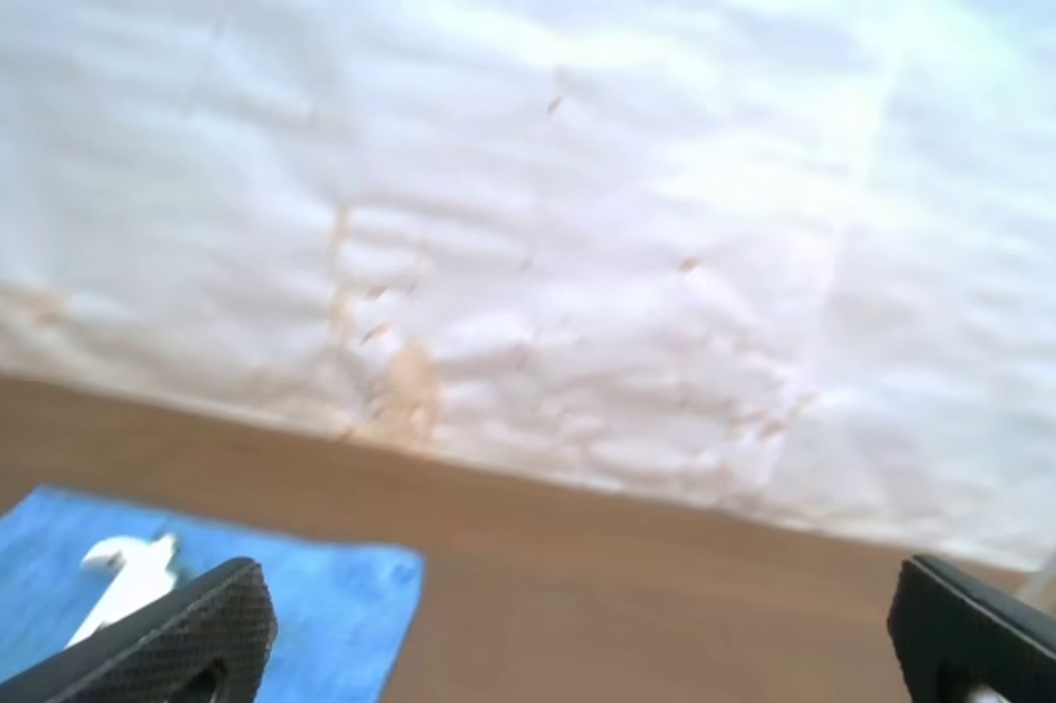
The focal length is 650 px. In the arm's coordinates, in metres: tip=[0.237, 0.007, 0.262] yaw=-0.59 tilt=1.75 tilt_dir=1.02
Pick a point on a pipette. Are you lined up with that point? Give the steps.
Pipette: pixel (128, 576)
Going straight down, the gripper lands: below the image
Error right in the image ≈ -0.243 m
Error up in the image ≈ 0.246 m
Image right, in the arm's axes = (cos(yaw), sin(yaw)) = (cos(-0.59), sin(-0.59)) = (0.831, -0.556)
Image up, in the arm's axes = (-sin(yaw), cos(yaw)) = (0.556, 0.831)
Move = error right × image right + error up × image up = -0.243 × (0.831, -0.556) + 0.246 × (0.556, 0.831) = (-0.065, 0.340) m
Target = tip + move = (0.237, 0.007) + (-0.065, 0.340) = (0.172, 0.347) m
Distance to move = √((-0.065)² + 0.340²) = 0.346 m
Lined up (within 0.02 m)? 0.346 ≥ 0.02, so no
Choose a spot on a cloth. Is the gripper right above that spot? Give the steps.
Cloth: pixel (322, 594)
Going straight down, the gripper lands: below the image
Error right in the image ≈ -0.135 m
Error up in the image ≈ 0.293 m
Image right, in the arm's axes = (cos(yaw), sin(yaw)) = (cos(-0.59), sin(-0.59)) = (0.831, -0.556)
Image up, in the arm's axes = (-sin(yaw), cos(yaw)) = (0.556, 0.831)
Move = error right × image right + error up × image up = -0.135 × (0.831, -0.556) + 0.293 × (0.556, 0.831) = (0.051, 0.319) m
Target = tip + move = (0.237, 0.007) + (0.051, 0.319) = (0.288, 0.326) m
Distance to move = √(0.051² + 0.319²) = 0.323 m
Lined up (within 0.02 m)? 0.323 ≥ 0.02, so no
